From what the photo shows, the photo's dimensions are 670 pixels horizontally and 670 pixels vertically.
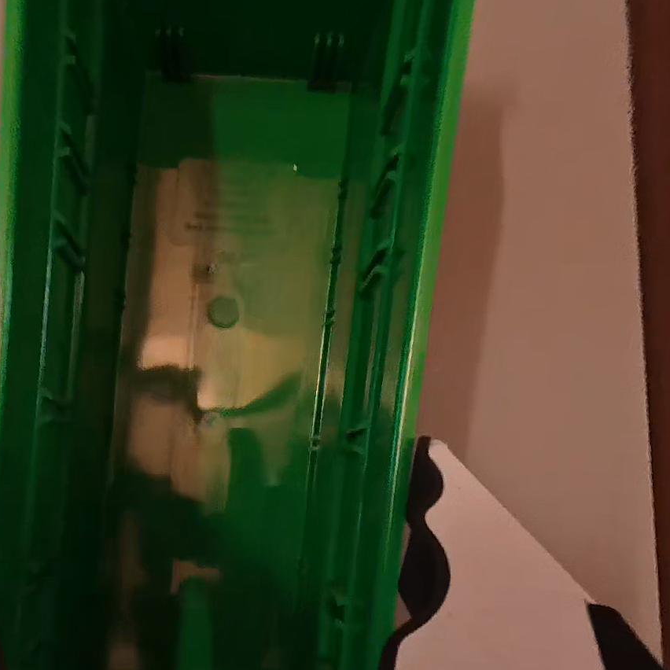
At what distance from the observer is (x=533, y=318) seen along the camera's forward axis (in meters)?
0.26

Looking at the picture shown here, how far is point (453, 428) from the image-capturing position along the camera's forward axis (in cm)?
25.1

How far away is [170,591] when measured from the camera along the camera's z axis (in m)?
0.20

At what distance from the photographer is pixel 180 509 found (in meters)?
0.21

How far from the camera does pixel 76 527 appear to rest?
6.93 inches

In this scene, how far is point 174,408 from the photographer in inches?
8.61
